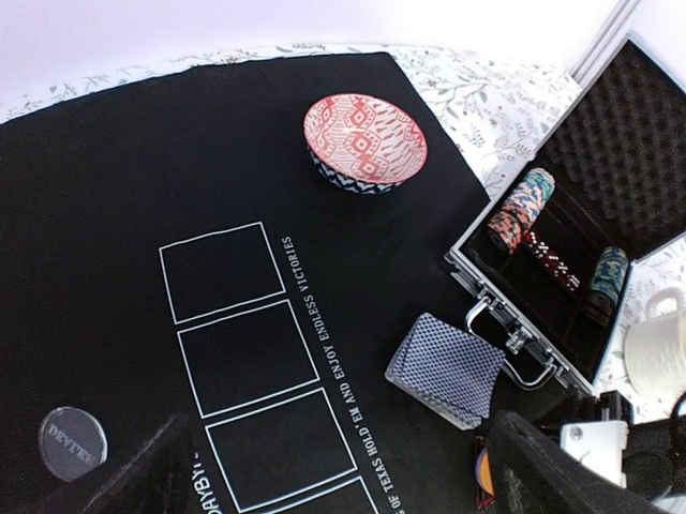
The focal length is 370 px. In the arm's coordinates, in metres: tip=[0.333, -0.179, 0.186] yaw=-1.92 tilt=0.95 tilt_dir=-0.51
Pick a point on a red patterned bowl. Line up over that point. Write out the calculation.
Red patterned bowl: at (368, 147)
Spot straight below the gripper: (288, 433)
Gap right in the picture ~ 0.066 m
Gap up in the picture ~ 0.277 m
Picture right, in the arm's axes = (cos(yaw), sin(yaw)) = (cos(-1.92), sin(-1.92)) = (-0.342, -0.940)
Picture up, in the arm's axes = (-sin(yaw), cos(yaw)) = (0.940, -0.342)
Move = gap right * picture right + gap up * picture up = 0.066 * (-0.342, -0.940) + 0.277 * (0.940, -0.342) = (0.238, -0.157) m
New position = tip + move = (0.333, -0.179) + (0.238, -0.157) = (0.571, -0.336) m
Distance to move = sqrt(0.238**2 + (-0.157)**2) = 0.285 m
Lined up to begin with (within 0.02 m)? 0.285 >= 0.02, so no
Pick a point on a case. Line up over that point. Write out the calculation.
Case: at (613, 155)
Spot straight below the gripper: (288, 433)
Gap right in the picture ~ 0.334 m
Gap up in the picture ~ 0.255 m
Picture right, in the arm's axes = (cos(yaw), sin(yaw)) = (cos(-1.92), sin(-1.92)) = (-0.342, -0.940)
Picture up, in the arm's axes = (-sin(yaw), cos(yaw)) = (0.940, -0.342)
Move = gap right * picture right + gap up * picture up = 0.334 * (-0.342, -0.940) + 0.255 * (0.940, -0.342) = (0.125, -0.401) m
New position = tip + move = (0.333, -0.179) + (0.125, -0.401) = (0.458, -0.580) m
Distance to move = sqrt(0.125**2 + (-0.401)**2) = 0.420 m
Lined up to begin with (within 0.02 m)? 0.420 >= 0.02, so no
